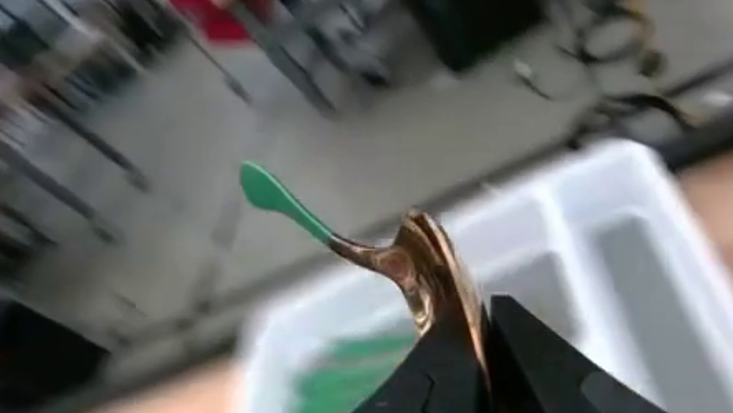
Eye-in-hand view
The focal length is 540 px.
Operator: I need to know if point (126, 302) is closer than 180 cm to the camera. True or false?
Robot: False
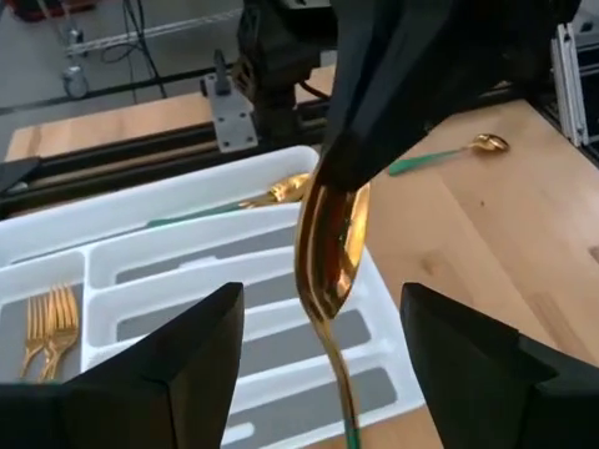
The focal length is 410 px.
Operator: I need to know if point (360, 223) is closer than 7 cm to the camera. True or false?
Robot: False
